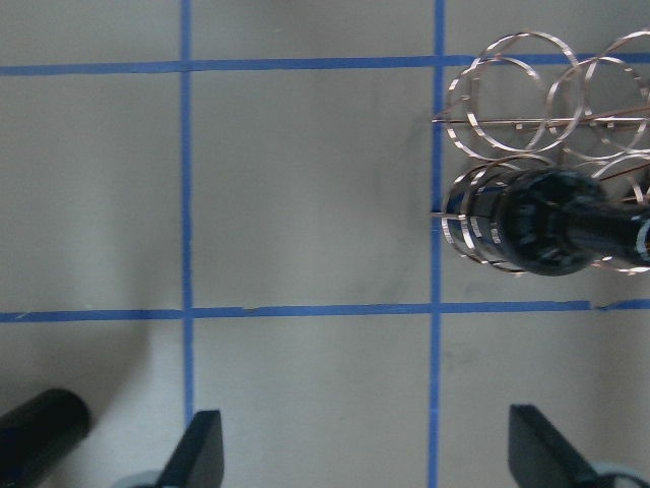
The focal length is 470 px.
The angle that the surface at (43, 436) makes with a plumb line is 1°.
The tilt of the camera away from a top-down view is 4°.
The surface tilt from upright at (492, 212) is 1°.
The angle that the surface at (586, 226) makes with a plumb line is 2°.
